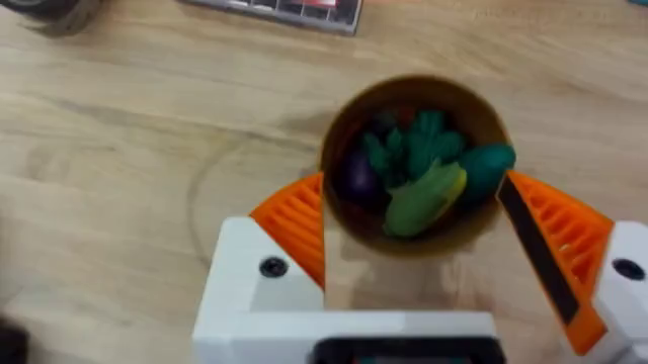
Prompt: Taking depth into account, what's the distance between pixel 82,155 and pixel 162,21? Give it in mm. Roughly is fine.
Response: 173 millimetres

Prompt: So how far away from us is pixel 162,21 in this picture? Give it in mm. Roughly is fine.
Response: 410 millimetres

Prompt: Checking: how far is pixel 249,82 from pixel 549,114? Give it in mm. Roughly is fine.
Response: 308 millimetres

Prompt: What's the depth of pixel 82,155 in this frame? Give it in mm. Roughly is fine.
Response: 408 millimetres

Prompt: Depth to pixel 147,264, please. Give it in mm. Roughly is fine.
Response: 394 millimetres

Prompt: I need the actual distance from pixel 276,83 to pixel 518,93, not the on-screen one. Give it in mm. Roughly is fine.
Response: 247 millimetres

